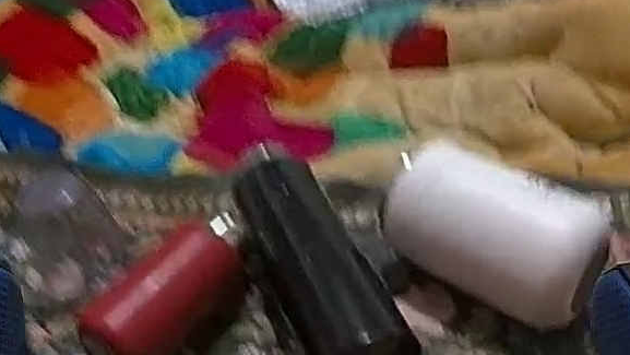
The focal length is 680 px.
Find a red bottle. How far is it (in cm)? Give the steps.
Pixel: (165, 299)
Edges: (138, 260), (199, 327)
Apparent size = sqrt((199 - 138)^2 + (327 - 260)^2) = 91 px
Physical size ≈ 5.5 cm
Distance from the camera = focal length * physical size / apparent size = 680 * 5.5 / 91 = 41.1 cm
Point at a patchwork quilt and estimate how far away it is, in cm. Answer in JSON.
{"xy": [322, 59], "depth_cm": 92.3}
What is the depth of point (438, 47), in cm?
87.7
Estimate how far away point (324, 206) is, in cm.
44.0
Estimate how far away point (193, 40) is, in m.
1.05
